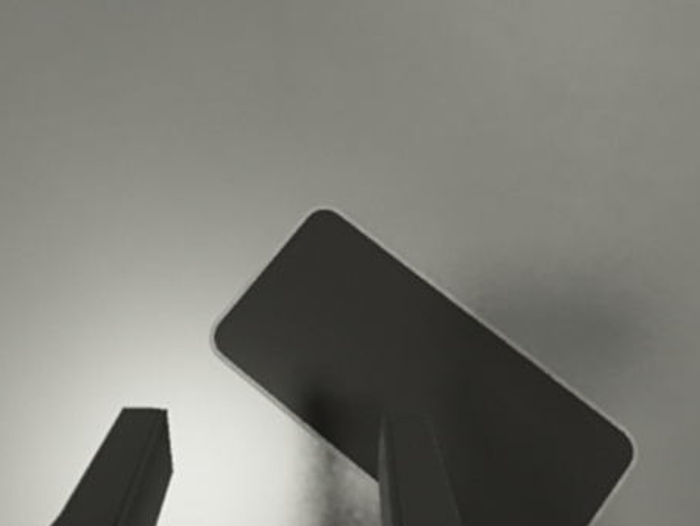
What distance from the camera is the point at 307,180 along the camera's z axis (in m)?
0.264

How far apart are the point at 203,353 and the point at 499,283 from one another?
0.370 feet

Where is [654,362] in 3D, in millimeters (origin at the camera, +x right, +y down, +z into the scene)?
(110, 36, 251)

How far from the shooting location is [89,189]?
26.2 centimetres

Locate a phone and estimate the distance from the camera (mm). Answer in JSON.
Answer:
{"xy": [431, 353], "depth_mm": 242}

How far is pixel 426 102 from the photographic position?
27.2 centimetres

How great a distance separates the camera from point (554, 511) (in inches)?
9.09

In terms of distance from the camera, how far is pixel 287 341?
24.2 cm

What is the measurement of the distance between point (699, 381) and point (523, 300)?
0.068 m

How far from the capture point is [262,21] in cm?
27.9

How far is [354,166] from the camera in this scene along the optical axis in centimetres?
26.6

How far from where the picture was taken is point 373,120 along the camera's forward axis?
27.0 centimetres

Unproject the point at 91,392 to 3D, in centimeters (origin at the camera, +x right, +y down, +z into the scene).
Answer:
(-9.4, 4.7, 24.6)
